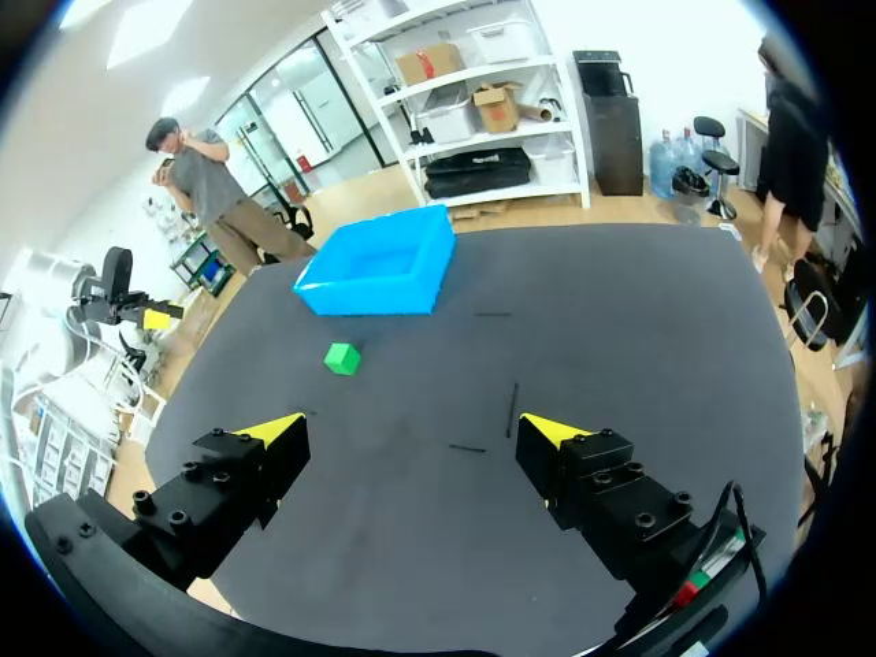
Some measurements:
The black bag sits 65.9 inches from the camera.
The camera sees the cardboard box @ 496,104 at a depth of 46.1 inches.
